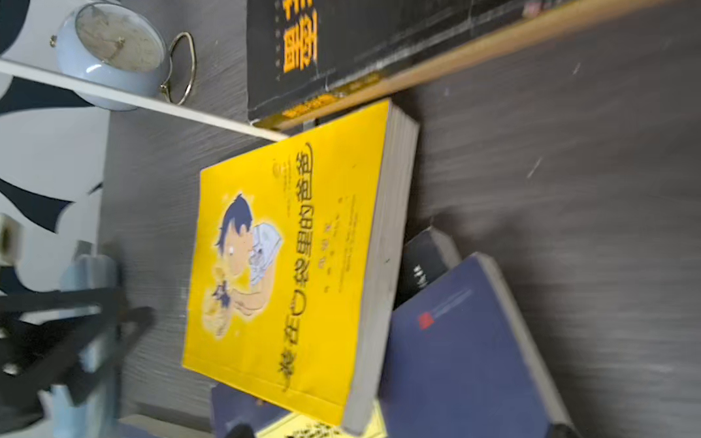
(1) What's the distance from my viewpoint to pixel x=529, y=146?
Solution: Relative to the camera, pixel x=529, y=146 sits at a depth of 189 mm.
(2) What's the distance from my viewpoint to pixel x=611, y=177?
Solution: Relative to the camera, pixel x=611, y=177 sits at a depth of 162 mm.
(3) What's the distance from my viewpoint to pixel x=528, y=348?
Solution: Relative to the camera, pixel x=528, y=348 sits at a depth of 161 mm.
